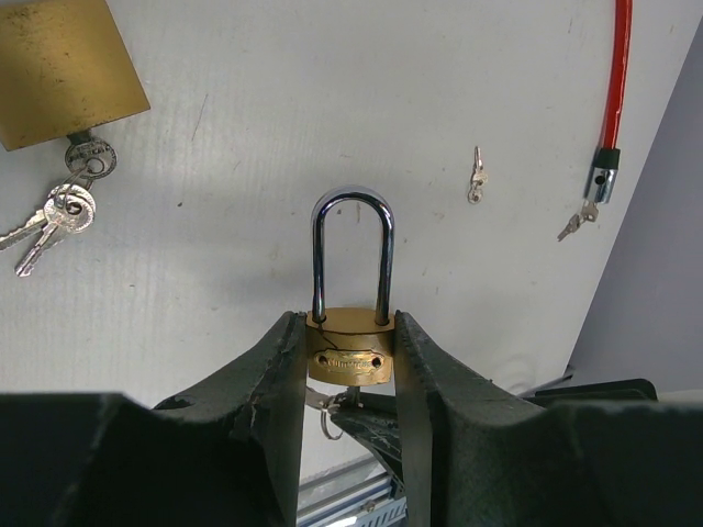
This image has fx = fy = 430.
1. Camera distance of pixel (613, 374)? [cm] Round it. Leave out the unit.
65
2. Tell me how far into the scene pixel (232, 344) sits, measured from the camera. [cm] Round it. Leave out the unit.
27
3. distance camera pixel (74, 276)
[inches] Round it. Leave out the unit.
8
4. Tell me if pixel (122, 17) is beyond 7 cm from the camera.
Yes
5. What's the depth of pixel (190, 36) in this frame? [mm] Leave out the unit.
199
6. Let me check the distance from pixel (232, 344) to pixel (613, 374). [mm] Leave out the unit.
619
